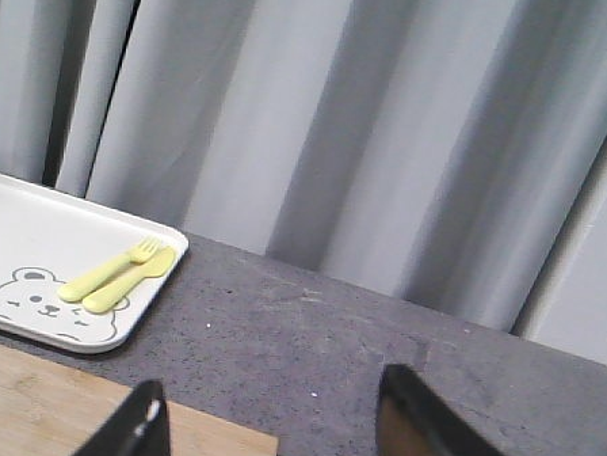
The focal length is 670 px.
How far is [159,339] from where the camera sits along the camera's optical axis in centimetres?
55.2

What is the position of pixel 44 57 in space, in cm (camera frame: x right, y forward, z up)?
(-28.7, 73.1, 18.8)

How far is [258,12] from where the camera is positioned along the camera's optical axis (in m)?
0.725

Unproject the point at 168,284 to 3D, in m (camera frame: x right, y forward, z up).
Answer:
(-0.132, 0.646, -0.055)

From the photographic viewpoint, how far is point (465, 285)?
0.803 metres

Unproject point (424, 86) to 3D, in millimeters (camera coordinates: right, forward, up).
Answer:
(128, 724, 151)

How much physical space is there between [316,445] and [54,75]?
513mm

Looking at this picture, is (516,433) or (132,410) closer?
(132,410)

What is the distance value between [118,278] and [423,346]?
12.25 inches

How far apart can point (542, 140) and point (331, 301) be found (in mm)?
285

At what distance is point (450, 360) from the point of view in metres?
0.677

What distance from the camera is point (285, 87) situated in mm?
731

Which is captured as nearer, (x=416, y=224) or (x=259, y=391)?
(x=259, y=391)

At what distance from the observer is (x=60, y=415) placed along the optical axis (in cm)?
40.9

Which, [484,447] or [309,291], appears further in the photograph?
[309,291]

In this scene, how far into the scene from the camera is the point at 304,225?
790 mm

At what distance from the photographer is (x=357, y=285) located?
806mm

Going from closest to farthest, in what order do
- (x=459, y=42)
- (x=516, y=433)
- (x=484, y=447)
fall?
1. (x=484, y=447)
2. (x=516, y=433)
3. (x=459, y=42)

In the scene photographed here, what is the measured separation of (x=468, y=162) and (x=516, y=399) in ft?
0.837

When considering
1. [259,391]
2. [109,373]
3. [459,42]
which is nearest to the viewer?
[109,373]

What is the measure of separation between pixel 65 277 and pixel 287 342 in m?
0.210

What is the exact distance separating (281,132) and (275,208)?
0.289 ft

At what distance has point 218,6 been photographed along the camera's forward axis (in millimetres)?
731
